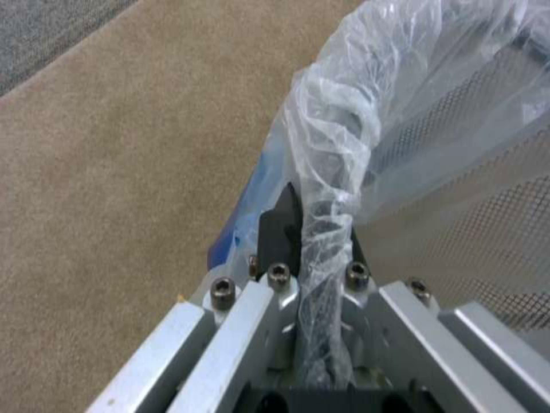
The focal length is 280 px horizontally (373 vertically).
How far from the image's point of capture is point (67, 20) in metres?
0.49

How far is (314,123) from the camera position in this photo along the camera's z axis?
13.2 cm

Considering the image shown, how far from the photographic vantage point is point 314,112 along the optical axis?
5.22 inches

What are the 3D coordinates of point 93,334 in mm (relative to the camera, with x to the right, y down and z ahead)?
(-227, 115, 349)

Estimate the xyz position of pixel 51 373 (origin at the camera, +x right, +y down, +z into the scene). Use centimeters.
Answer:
(-26.3, 14.2, 32.9)

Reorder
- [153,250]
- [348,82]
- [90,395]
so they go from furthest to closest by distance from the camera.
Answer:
[153,250] > [90,395] > [348,82]

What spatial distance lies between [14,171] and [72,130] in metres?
0.08

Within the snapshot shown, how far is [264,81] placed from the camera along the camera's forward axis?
52.4 centimetres

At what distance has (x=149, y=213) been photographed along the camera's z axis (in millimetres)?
408

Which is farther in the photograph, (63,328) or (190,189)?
(190,189)

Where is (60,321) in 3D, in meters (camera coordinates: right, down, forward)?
(-0.267, 0.102, 0.346)

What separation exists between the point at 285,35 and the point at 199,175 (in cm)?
29.4

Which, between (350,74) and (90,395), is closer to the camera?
(350,74)

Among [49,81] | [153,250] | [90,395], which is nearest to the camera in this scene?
[90,395]

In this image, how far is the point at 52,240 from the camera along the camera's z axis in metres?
0.37

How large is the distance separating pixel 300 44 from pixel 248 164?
0.798 ft

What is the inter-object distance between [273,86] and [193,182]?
20.6 centimetres

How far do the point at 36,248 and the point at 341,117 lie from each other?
16.59 inches

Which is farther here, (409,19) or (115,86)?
(115,86)

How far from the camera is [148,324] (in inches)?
14.34

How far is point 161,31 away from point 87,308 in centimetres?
37.6

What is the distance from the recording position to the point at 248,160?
467 millimetres

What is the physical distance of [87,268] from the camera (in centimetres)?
37.0
